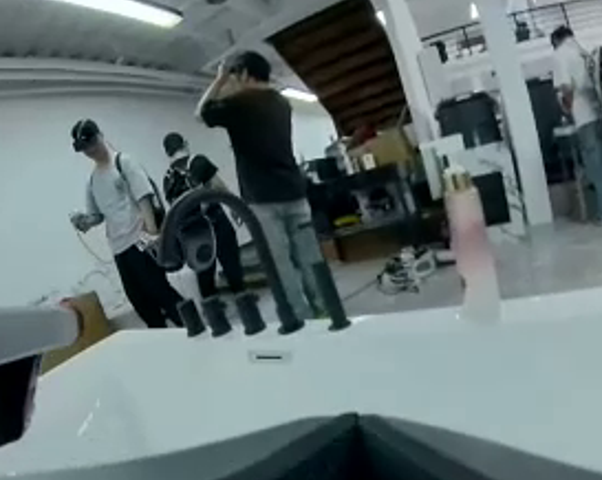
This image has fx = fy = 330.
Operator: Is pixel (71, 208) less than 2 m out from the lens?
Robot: no
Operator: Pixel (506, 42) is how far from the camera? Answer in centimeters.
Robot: 226.1 cm or so.
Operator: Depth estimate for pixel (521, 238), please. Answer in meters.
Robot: Its depth is about 2.290 m.
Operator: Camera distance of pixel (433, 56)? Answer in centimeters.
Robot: Roughly 378.9 cm.
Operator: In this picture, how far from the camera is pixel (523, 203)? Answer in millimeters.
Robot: Looks like 2528 mm.
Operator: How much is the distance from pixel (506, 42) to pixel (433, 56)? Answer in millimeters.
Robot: approx 1684 mm
